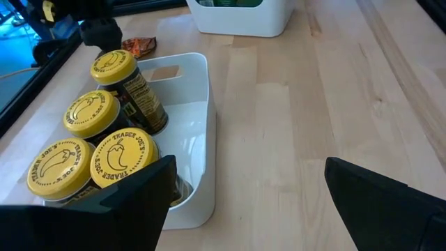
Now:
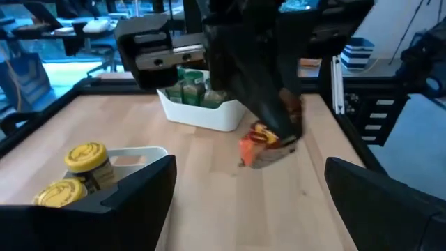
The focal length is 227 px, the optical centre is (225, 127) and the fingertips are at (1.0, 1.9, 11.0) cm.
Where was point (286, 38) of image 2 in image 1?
out of view
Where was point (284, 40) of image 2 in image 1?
out of view
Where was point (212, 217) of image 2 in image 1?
[265, 130]
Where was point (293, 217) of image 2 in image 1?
[366, 128]
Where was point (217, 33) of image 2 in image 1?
out of view
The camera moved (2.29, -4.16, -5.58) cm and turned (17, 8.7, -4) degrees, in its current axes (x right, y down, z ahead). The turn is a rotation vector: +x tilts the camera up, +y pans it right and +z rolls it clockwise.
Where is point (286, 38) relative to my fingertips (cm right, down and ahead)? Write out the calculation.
Same point in image 1: out of view, so can't triangulate
Depth ≈ 14.4 cm
Right of the camera = (x - centre x) · depth / focal length = (286 - 225) · 14.4 / 227 = 3.9 cm
Down from the camera = (y - centre y) · depth / focal length = (38 - 127) · 14.4 / 227 = -5.6 cm
Offset = (right, down, depth) - fingertips = (3.9, -5.6, 14.4) - (1.0, 1.9, 11.0) = (2.9, -7.5, 3.4) cm
Between the fingers? no
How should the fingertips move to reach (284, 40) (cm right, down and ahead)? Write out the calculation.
Same point in image 1: out of view, so can't triangulate
Depth ≈ 14.4 cm
Right of the camera = (x - centre x) · depth / focal length = (284 - 225) · 14.4 / 227 = 3.7 cm
Down from the camera = (y - centre y) · depth / focal length = (40 - 127) · 14.4 / 227 = -5.5 cm
Offset = (right, down, depth) - fingertips = (3.7, -5.5, 14.4) - (1.0, 1.9, 11.0) = (2.7, -7.4, 3.4) cm
Between the fingers? no
